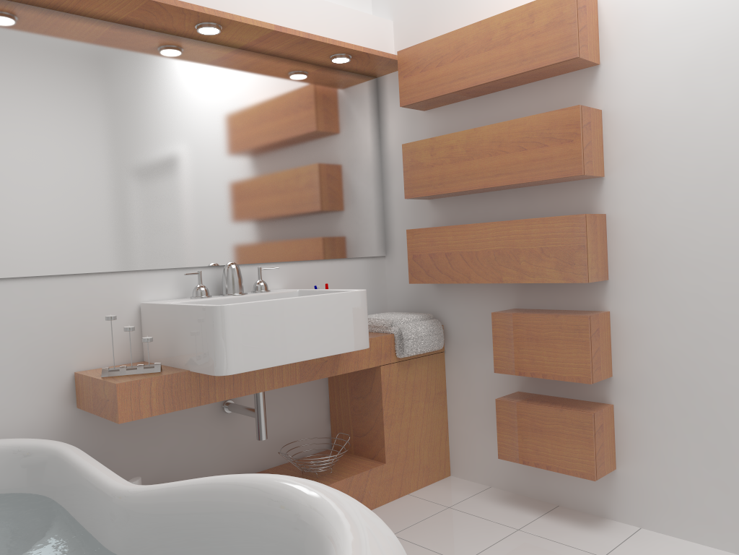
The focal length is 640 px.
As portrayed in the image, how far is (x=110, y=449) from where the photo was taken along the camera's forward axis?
2.26 meters

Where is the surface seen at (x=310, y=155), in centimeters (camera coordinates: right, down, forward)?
(-27, -55, 289)

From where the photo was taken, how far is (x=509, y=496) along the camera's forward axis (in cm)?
272

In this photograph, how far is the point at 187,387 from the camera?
2.08m

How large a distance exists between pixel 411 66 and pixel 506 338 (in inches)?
49.1

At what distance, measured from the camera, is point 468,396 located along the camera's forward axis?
9.50 feet

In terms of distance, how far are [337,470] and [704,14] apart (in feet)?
7.00

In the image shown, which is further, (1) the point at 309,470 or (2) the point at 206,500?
(1) the point at 309,470

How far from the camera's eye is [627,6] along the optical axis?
226cm

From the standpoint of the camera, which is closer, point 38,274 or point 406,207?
point 38,274

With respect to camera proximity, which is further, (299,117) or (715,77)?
(299,117)

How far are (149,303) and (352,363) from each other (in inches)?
32.1

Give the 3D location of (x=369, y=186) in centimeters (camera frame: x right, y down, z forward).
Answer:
(0, -44, 314)

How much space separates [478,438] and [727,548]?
1.04 meters

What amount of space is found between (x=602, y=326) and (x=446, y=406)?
91 centimetres

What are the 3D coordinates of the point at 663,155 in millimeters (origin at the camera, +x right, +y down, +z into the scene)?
(1013, -419, 2205)

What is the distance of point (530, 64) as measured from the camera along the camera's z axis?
2.37 meters

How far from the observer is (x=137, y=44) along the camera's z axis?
2.34 m

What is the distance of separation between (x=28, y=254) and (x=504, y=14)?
6.25 ft

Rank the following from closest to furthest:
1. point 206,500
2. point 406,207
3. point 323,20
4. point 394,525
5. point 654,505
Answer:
point 206,500
point 654,505
point 394,525
point 323,20
point 406,207

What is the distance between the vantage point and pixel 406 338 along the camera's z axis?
2741mm

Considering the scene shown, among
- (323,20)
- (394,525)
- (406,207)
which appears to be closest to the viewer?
(394,525)

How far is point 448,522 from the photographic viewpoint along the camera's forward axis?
8.17ft
